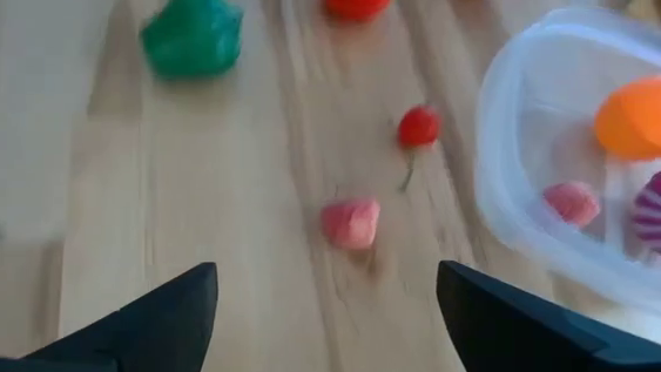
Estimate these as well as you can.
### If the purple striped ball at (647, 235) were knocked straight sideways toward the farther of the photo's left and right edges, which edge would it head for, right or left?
left

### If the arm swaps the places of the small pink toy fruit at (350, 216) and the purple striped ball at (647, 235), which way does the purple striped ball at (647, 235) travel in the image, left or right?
left

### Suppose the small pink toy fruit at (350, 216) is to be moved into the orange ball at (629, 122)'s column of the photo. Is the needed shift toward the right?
yes

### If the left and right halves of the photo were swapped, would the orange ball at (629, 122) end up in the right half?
no

